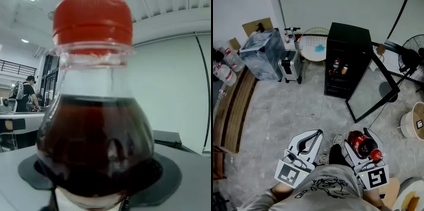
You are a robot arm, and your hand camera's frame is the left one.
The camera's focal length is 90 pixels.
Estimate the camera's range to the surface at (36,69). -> 545.2 centimeters.
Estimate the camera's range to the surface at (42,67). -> 526.3 centimeters.
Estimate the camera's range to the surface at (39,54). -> 514.1 centimeters.
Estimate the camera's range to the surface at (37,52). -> 496.3 centimeters.
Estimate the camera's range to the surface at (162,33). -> 118.7 centimeters.
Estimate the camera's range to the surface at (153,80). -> 148.0 centimeters.
